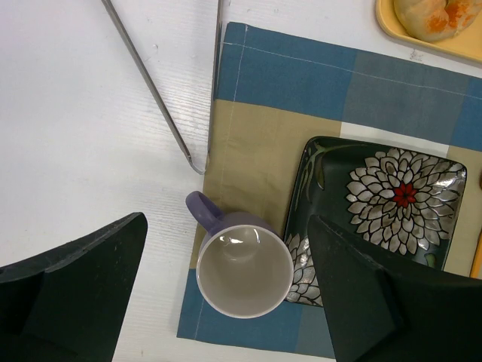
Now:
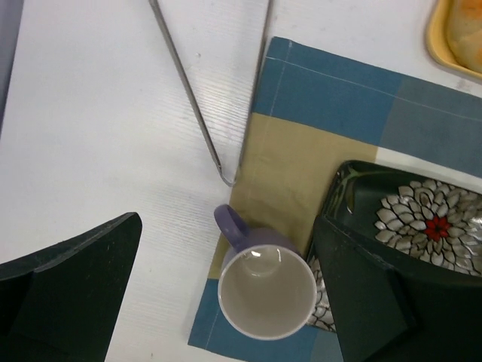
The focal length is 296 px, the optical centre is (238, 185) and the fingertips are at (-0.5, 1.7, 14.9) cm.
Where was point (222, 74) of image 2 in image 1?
[182, 64]
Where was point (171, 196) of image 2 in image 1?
[143, 191]
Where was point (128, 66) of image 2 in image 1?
[85, 63]
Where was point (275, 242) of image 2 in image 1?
[249, 222]
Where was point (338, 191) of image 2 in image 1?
[307, 169]
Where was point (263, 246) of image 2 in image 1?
[237, 226]
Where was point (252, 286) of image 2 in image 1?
[232, 270]
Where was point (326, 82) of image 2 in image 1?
[285, 63]
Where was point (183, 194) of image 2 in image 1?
[155, 188]
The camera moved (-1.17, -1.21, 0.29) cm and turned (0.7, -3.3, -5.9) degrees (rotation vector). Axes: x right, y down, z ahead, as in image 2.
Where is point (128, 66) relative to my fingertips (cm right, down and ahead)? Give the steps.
Same point in image 1: (85, 63)
Lens distortion: small
Without the rotation = (85, 63) rotated by (-0.7, 3.3, 5.9) degrees = (119, 57)
Disparity in x = 119 - 128 = -9 px, too small to triangulate
Depth ≈ 31.7 cm
Right of the camera ≈ -11.9 cm
Down from the camera ≈ -12.9 cm
From the fingertips = (right, down, depth) - fingertips = (-11.9, -12.9, 31.7) - (-0.5, 1.7, 14.9) = (-11.4, -14.6, 16.8) cm
Would the fingertips close on that exact spot? no
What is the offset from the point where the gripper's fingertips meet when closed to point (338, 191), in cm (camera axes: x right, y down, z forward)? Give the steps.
Same point in image 1: (307, 169)
Lens distortion: small
Without the rotation = (307, 169) rotated by (-0.7, 3.3, 5.9) degrees = (326, 181)
Disparity in x = 326 - 338 = -12 px
Pixels from centre = 326 - 238 = 88 px
Depth = (focal length × move right - pixels from centre × move ahead) / disparity = (296 × (-1.17) - 88 × 0.29) / (-12) = (-346.32 - 25.52) / (-12) = -371.84 / (-12) = 31.0 cm
Right of the camera = (x - centre x) × depth / focal length = (338 - 238) × 31.0 / 296 = 10.5 cm
Down from the camera = (y - centre y) × depth / focal length = (191 - 185) × 31.0 / 296 = 0.6 cm
From the fingertips = (right, down, depth) - fingertips = (10.5, 0.6, 31.0) - (-0.5, 1.7, 14.9) = (11.0, -1.1, 16.1) cm
Would the fingertips close on that exact spot? no
